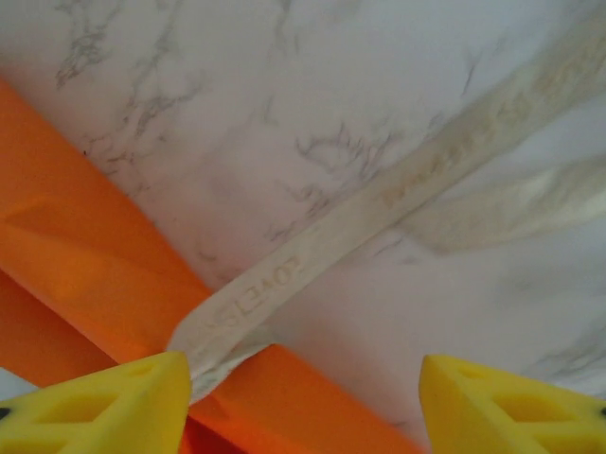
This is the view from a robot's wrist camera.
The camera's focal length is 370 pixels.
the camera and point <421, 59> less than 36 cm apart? Yes.
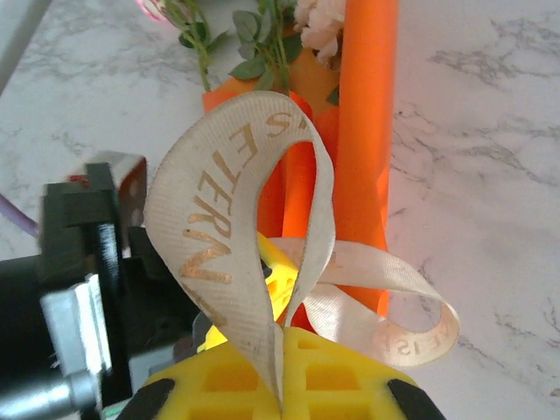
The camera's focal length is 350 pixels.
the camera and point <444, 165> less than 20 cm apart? No.
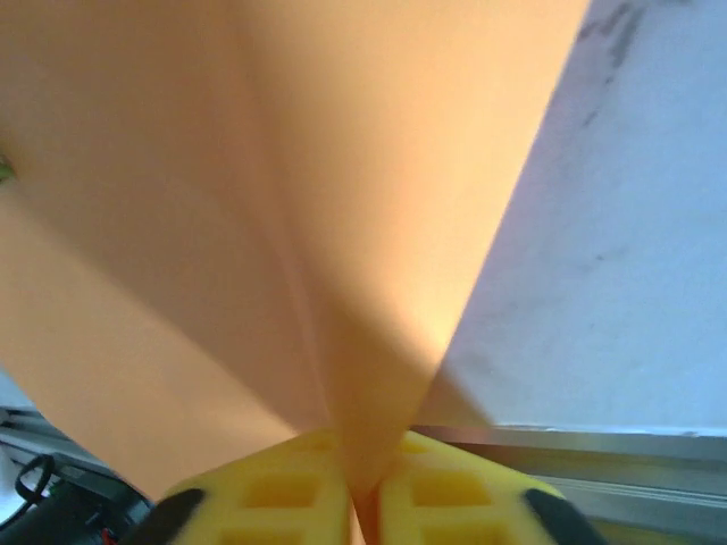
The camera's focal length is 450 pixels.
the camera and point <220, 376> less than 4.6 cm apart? No.
